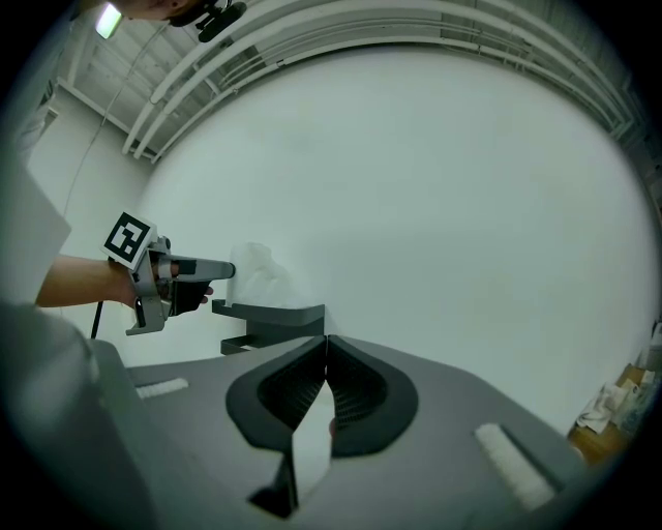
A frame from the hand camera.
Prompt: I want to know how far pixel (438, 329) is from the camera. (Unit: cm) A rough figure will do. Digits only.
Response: 23

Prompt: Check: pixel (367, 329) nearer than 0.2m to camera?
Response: nope

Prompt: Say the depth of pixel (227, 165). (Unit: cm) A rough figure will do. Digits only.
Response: 43

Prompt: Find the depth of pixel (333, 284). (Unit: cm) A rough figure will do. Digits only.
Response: 29

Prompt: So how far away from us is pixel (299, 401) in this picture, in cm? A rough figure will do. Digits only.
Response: 8

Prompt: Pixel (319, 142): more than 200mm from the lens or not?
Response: yep

